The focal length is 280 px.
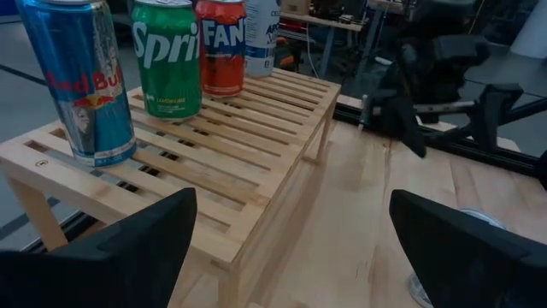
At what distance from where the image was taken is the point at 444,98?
14.15 inches

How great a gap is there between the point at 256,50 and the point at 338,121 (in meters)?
0.37

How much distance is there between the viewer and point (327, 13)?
3.21 metres

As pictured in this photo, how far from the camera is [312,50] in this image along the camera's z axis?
344.7 cm

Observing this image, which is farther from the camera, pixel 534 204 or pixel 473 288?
pixel 534 204

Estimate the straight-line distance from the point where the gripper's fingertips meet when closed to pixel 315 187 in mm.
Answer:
415

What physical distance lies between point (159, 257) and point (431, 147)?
2.471 feet

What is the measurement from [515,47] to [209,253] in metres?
6.42

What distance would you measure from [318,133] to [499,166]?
0.44m

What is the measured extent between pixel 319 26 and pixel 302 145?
3.37 meters

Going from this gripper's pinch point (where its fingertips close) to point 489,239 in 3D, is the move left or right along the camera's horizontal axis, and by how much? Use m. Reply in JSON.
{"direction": "right", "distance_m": 0.042}

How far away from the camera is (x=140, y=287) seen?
0.07 meters

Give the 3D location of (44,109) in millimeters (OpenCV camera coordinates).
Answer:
(-1827, -379, 2169)

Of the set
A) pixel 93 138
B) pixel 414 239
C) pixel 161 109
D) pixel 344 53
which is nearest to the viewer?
pixel 414 239

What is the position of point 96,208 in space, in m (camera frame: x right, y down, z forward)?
(-0.144, 0.041, 0.221)

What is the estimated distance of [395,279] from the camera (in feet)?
1.25

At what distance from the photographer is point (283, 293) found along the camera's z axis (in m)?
0.34

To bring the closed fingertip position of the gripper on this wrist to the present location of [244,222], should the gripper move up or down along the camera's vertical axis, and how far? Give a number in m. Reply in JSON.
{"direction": "down", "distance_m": 0.032}

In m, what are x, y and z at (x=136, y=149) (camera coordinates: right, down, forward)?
(-0.136, -0.007, 0.270)

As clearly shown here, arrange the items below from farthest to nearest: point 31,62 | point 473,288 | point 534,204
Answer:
point 31,62
point 534,204
point 473,288

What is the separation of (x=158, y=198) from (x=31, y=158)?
0.390 feet

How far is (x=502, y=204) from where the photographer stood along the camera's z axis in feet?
1.79

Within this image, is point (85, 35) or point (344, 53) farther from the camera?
point (344, 53)

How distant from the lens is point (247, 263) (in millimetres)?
375

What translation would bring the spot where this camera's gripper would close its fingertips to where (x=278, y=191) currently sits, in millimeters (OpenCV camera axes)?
(-7, 13, 147)

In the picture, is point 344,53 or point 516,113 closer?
point 516,113

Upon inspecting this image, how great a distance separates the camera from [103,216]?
0.22m
